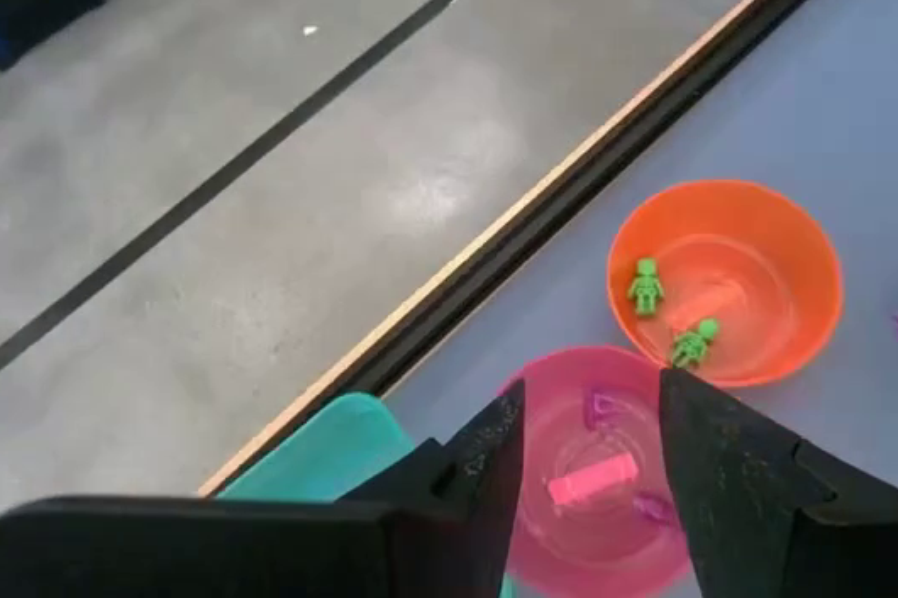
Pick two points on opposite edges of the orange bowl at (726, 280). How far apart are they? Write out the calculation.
Actual size ≈ 11.9 cm
Edge pixels: (615, 235), (835, 324)
Size in the image = sqrt((835 - 615)^2 + (324 - 235)^2) = 237 px
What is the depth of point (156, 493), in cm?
119.1
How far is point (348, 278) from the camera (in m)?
1.345
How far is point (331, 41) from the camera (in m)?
1.711
